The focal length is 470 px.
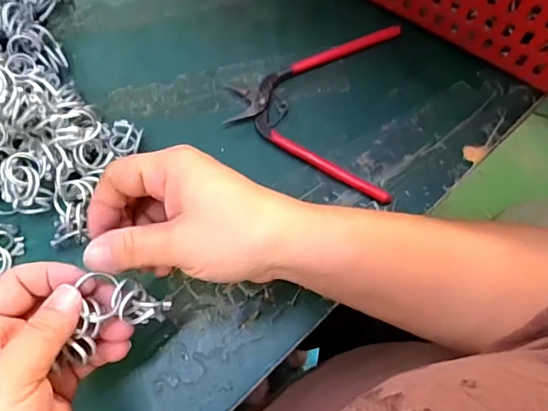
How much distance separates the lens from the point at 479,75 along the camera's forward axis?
384mm

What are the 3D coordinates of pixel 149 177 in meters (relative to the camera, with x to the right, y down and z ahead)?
(-0.064, -0.014, 0.241)

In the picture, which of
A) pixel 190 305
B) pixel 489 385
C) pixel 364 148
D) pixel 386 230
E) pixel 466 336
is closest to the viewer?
pixel 489 385

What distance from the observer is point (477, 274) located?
0.26 metres

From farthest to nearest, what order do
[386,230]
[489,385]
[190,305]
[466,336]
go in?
[190,305] > [466,336] > [386,230] > [489,385]

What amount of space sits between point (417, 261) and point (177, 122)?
21.4 cm

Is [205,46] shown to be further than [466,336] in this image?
Yes

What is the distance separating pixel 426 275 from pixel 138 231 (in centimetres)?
15.2

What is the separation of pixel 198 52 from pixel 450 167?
0.22 metres

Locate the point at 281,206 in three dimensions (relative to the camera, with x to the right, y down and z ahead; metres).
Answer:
(0.004, 0.000, 0.232)

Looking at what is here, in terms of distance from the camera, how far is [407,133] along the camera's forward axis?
1.197ft

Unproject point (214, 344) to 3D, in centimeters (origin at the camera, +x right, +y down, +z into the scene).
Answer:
(-3.9, 9.1, 30.6)

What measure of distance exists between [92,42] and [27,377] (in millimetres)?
287

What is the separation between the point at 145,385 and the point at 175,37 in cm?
27.5

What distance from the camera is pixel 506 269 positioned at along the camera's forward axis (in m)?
0.26

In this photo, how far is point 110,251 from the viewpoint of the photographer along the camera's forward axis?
0.781ft

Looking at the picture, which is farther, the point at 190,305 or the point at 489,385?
the point at 190,305

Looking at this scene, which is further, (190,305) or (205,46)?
(205,46)

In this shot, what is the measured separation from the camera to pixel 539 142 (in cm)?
119.1

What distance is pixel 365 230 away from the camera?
0.24 meters

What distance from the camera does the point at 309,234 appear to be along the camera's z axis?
0.23 m

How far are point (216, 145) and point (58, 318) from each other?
176 mm

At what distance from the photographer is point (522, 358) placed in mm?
210
